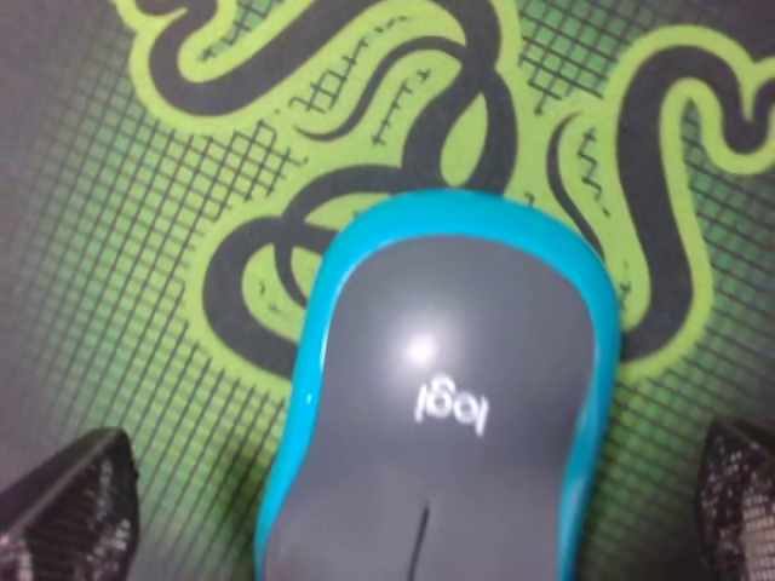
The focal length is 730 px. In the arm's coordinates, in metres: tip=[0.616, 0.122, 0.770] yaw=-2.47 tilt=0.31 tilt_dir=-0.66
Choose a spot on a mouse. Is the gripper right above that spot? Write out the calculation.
Mouse: at (447, 410)
Spot straight below the gripper: (413, 478)
Error right in the image ≈ 0.006 m
Error up in the image ≈ 0.012 m
Image right, in the arm's axes = (cos(yaw), sin(yaw)) = (cos(-2.47), sin(-2.47)) = (-0.783, -0.622)
Image up, in the arm's axes = (-sin(yaw), cos(yaw)) = (0.622, -0.783)
Move = error right × image right + error up × image up = 0.006 × (-0.783, -0.622) + 0.012 × (0.622, -0.783) = (0.003, -0.013) m
Target = tip + move = (0.616, 0.122) + (0.003, -0.013) = (0.619, 0.109) m
Distance to move = √(0.003² + (-0.013)²) = 0.013 m
Lined up (within 0.02 m)? 0.013 < 0.02, so yes
